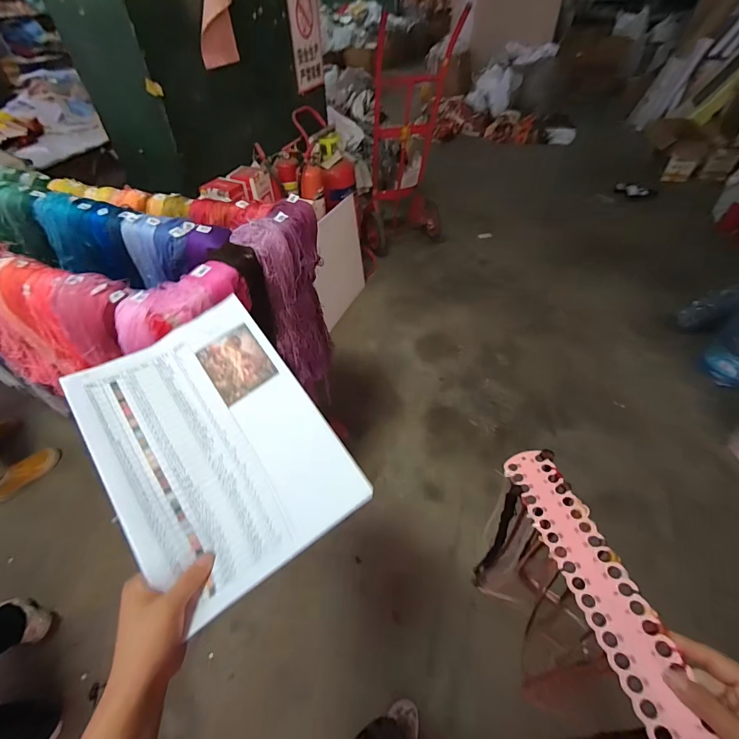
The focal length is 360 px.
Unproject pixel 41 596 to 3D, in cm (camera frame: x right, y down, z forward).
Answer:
(-111.9, 77.5, 121.9)

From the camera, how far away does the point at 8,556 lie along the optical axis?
1308 millimetres

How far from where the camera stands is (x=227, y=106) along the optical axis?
4.801ft

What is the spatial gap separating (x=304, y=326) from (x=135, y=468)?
58.8 cm

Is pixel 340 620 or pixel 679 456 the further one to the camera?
pixel 679 456

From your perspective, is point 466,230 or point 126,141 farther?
point 466,230

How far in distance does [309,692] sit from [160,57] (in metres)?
2.05

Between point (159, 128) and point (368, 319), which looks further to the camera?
point (368, 319)

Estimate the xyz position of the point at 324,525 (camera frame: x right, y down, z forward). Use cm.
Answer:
(-4.1, 14.5, 33.0)

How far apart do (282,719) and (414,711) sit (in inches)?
14.72

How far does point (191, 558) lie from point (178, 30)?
1648mm

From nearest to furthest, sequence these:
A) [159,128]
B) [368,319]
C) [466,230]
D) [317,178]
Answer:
1. [159,128]
2. [317,178]
3. [368,319]
4. [466,230]

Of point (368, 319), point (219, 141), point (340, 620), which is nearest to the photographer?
point (340, 620)

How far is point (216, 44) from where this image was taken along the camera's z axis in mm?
1333

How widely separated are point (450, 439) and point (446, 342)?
1.929 feet

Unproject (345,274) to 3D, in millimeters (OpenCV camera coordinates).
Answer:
(-139, -550, 2059)

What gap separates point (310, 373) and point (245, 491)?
653 millimetres

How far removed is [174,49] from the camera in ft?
3.98

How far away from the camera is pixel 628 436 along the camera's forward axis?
5.427 ft

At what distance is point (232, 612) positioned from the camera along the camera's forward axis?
1.16 meters

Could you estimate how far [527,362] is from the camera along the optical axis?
1782 millimetres

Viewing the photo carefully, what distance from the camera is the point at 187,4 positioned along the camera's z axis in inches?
47.16

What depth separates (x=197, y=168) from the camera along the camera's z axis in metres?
1.47
